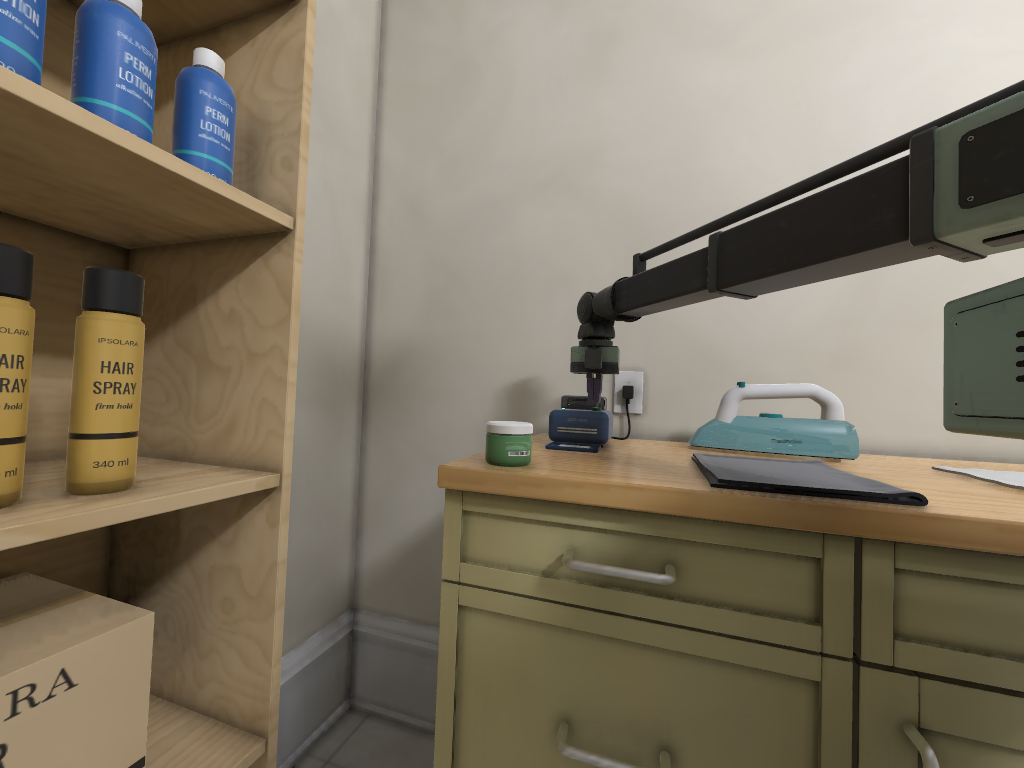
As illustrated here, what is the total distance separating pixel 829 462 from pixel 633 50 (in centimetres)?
113.0

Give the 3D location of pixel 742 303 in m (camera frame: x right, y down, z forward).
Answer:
(0.562, -0.196, 0.993)

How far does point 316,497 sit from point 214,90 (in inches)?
37.40

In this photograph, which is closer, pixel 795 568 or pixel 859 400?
pixel 795 568

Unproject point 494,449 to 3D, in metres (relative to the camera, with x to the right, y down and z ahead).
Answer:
(-0.025, 0.092, 0.575)

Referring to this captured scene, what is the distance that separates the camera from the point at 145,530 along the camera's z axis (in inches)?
25.46

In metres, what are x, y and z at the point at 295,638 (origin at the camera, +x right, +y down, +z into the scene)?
(-0.579, 0.681, 1.090)

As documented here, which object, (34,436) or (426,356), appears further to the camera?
(426,356)

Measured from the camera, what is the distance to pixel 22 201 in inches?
20.28

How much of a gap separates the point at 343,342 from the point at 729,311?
3.515 ft

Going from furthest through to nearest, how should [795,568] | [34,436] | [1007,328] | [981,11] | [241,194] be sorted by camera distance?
1. [981,11]
2. [34,436]
3. [241,194]
4. [795,568]
5. [1007,328]

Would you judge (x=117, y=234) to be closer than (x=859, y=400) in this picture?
Yes

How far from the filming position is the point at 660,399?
1042mm

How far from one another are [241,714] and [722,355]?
1129 mm

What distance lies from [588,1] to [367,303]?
1.079 meters

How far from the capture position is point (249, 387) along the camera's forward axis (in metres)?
0.591

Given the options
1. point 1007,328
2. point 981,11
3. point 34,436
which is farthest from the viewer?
point 981,11

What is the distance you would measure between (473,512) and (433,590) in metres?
0.798

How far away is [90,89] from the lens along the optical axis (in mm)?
423

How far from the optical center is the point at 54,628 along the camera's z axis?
424mm

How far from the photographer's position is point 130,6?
17.85 inches

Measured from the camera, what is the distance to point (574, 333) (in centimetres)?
111.8

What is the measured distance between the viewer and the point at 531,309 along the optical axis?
1.159 m
